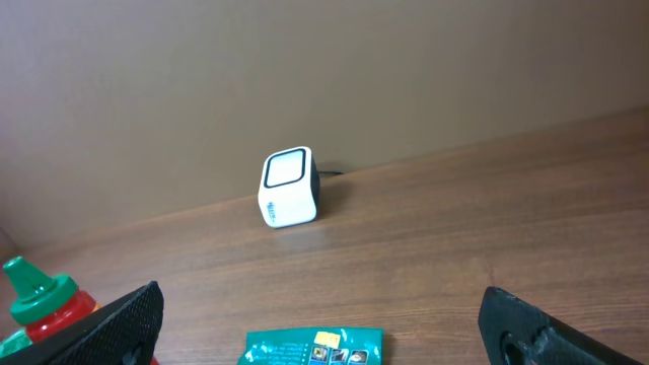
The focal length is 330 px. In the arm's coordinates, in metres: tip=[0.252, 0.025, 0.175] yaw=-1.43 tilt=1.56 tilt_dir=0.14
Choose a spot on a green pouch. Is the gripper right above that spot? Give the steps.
Green pouch: pixel (311, 345)
Going straight down, the gripper lands: below the picture
Offset right in the picture ≈ -0.060 m
Offset up in the picture ≈ 0.126 m
Picture right, in the arm's axes = (cos(yaw), sin(yaw)) = (cos(-1.43), sin(-1.43)) = (0.140, -0.990)
Picture up, in the arm's axes = (-sin(yaw), cos(yaw)) = (0.990, 0.140)
Move = offset right · picture right + offset up · picture up = -0.060 · (0.140, -0.990) + 0.126 · (0.990, 0.140) = (0.116, 0.077) m
New position = tip + move = (0.252, 0.025) + (0.116, 0.077) = (0.368, 0.102) m
Distance to move = √(0.116² + 0.077²) = 0.139 m
Lined up (within 0.02 m)? 0.139 ≥ 0.02, so no
